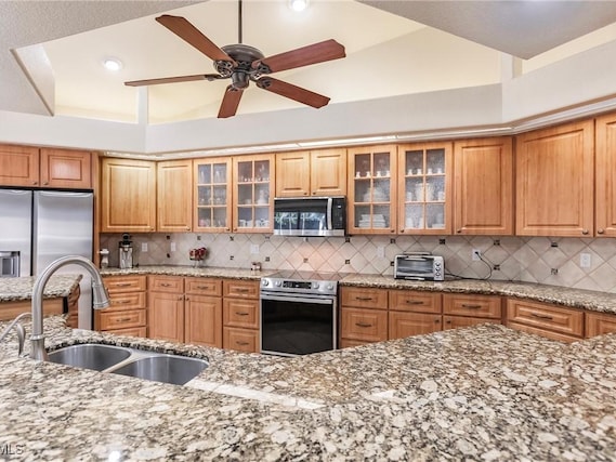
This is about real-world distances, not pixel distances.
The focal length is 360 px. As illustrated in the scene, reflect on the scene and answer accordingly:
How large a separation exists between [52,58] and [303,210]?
10.1ft

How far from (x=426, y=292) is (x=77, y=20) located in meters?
2.99

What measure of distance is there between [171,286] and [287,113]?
90.3 inches

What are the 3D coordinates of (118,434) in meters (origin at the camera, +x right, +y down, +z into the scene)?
(-0.36, 0.39, 0.66)

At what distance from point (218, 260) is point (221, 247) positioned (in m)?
0.17

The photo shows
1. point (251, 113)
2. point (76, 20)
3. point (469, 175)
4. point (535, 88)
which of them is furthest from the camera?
point (251, 113)

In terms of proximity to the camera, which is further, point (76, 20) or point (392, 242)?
point (392, 242)

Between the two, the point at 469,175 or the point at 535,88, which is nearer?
the point at 535,88

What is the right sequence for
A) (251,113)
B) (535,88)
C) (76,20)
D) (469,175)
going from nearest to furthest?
(76,20)
(535,88)
(469,175)
(251,113)

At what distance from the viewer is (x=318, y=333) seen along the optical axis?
3415mm

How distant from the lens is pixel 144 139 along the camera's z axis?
159 inches

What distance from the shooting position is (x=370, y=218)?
3673mm

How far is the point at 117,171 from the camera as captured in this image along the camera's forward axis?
13.6 ft

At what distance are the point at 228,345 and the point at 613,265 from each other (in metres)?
3.47

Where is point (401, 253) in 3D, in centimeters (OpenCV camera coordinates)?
(98, 24, 383)

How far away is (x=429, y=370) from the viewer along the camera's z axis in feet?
3.58

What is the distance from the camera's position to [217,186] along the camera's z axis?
4202 millimetres

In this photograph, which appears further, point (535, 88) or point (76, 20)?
point (535, 88)

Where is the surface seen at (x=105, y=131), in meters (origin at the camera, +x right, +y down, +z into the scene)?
(-2.24, -1.10, 3.83)

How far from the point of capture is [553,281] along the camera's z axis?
10.7ft

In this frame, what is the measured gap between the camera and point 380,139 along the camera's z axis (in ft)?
11.5

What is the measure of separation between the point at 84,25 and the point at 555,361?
211 cm

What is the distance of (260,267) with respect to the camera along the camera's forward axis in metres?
4.28
